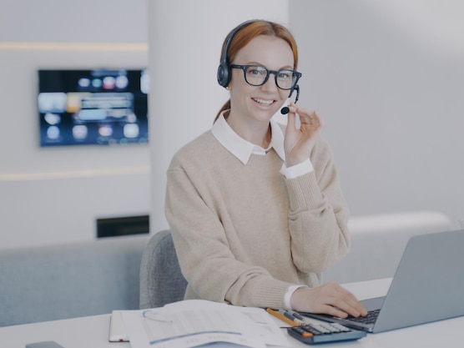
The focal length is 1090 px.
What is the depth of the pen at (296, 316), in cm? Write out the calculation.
Edges: (289, 310), (305, 323)
Real size parallel to the image plane ≈ 4.4 cm
Size in the image = sqrt((305 - 289)^2 + (323 - 310)^2) = 21 px
Distance = focal length * real size / size in the image = 1090 * 4.4 / 21 = 228.4 cm
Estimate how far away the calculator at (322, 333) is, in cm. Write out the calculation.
Edges: (290, 336), (366, 332)
Real size parallel to the image plane ≈ 15.0 cm
Size in the image = sqrt((366 - 290)^2 + (336 - 332)^2) = 76 px
Distance = focal length * real size / size in the image = 1090 * 15.0 / 76 = 215.1 cm
